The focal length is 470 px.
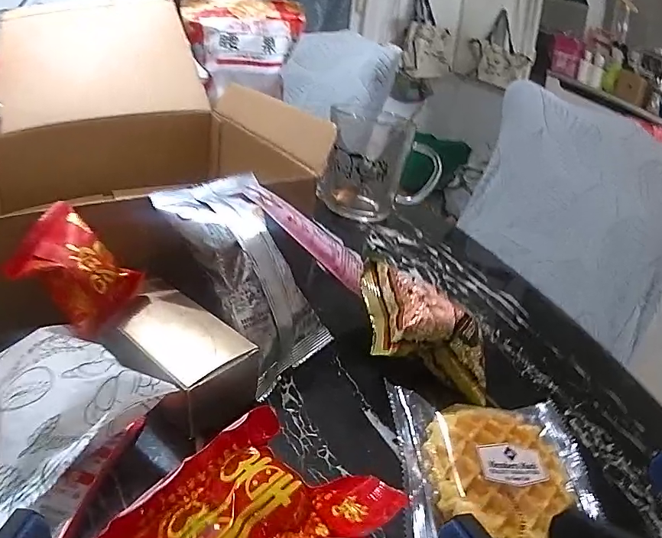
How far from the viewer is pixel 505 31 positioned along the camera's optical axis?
2.353 m

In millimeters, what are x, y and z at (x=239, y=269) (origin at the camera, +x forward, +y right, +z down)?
(241, -47, 0)

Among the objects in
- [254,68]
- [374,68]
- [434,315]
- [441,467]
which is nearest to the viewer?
[441,467]

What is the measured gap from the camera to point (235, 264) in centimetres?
24.3

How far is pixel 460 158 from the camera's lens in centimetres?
226.5

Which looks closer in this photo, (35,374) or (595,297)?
(35,374)

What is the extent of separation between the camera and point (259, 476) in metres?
0.162

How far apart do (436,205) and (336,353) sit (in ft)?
6.818

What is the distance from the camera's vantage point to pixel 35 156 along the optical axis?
1.306 feet

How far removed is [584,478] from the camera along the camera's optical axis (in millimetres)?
216

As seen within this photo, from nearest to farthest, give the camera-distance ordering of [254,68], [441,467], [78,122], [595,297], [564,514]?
[564,514] < [441,467] < [78,122] < [254,68] < [595,297]

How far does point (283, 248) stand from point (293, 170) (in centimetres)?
9.7

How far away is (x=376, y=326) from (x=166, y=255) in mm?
133

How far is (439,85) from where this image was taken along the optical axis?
2.345 meters

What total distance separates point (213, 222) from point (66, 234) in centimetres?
7.7

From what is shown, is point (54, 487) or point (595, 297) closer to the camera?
point (54, 487)

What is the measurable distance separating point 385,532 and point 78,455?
138 millimetres

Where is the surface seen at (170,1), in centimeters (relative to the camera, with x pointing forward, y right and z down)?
(54.8, -19.1, -38.3)

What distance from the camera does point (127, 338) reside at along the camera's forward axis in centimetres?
21.6

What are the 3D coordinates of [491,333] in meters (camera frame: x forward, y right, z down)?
(0.351, 0.127, 0.045)

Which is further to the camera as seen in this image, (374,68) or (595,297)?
(374,68)

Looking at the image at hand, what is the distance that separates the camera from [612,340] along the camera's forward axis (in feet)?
2.081

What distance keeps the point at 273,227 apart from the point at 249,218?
0.84 inches
